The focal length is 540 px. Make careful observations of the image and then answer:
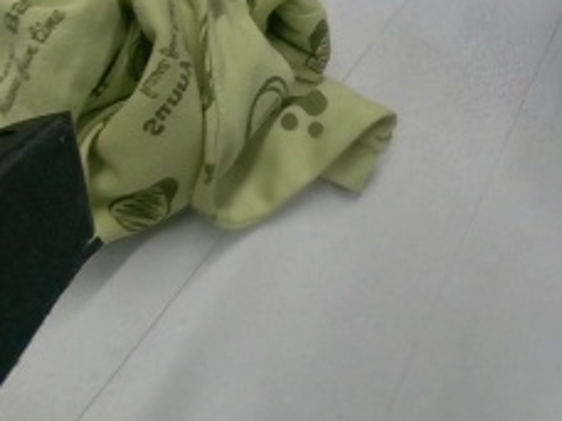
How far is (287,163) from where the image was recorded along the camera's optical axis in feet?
0.737

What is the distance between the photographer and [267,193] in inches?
8.85

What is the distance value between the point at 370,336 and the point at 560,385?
90 millimetres

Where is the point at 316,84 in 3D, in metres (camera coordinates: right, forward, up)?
(0.017, 0.242, 0.058)

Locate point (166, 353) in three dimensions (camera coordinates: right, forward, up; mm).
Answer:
(-41, 197, -51)

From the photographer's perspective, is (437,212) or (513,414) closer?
(513,414)

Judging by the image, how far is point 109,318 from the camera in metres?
0.198

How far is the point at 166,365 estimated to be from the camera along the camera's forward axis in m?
0.195

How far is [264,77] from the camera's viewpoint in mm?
204

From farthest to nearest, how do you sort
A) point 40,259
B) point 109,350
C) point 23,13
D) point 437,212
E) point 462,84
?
point 462,84 → point 437,212 → point 109,350 → point 23,13 → point 40,259

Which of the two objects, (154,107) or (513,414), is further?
(513,414)

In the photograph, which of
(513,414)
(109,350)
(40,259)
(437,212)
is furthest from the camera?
(437,212)

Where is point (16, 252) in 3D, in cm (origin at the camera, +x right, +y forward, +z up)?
(-3.5, 7.3, -0.5)

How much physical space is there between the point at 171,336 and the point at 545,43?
29.8 cm

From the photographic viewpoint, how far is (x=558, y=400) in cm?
22.6

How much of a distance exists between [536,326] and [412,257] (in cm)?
6.5

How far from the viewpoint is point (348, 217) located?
9.46 inches

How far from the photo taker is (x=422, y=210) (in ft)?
0.828

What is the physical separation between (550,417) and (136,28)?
224 millimetres

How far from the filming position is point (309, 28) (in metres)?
0.220

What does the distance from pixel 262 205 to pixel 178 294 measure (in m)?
0.049

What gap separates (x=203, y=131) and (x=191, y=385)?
3.51 inches

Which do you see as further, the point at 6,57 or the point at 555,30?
the point at 555,30
